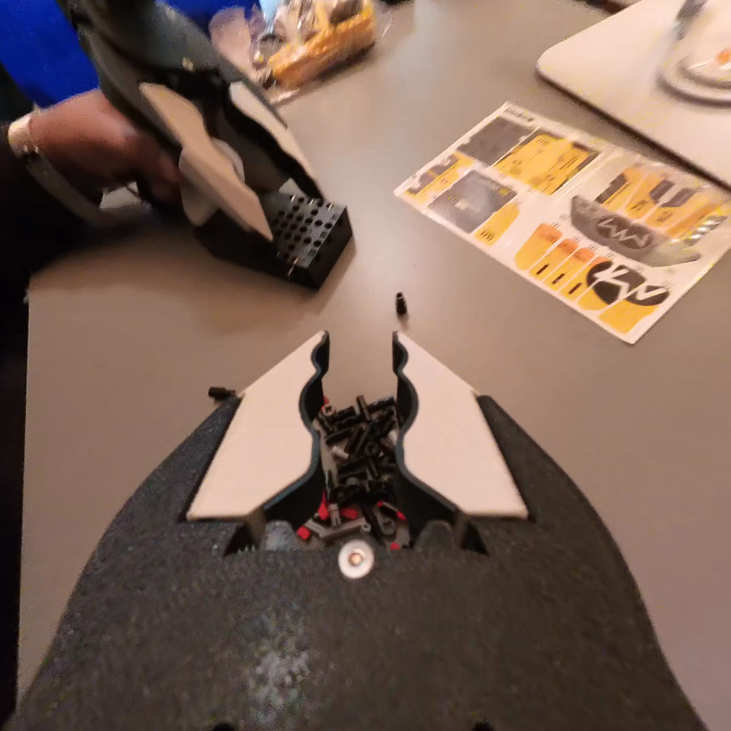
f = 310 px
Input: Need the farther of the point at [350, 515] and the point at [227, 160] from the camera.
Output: The point at [227, 160]
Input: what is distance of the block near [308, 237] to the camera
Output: 20.7 cm
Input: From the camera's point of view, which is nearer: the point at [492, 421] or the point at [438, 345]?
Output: The point at [492, 421]
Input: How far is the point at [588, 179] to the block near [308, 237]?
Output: 19.9 cm
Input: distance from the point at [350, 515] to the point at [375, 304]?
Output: 12.8 cm
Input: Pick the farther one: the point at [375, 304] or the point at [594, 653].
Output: The point at [375, 304]
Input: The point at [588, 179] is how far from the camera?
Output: 21.4 cm
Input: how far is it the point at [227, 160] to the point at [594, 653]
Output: 24.6 cm
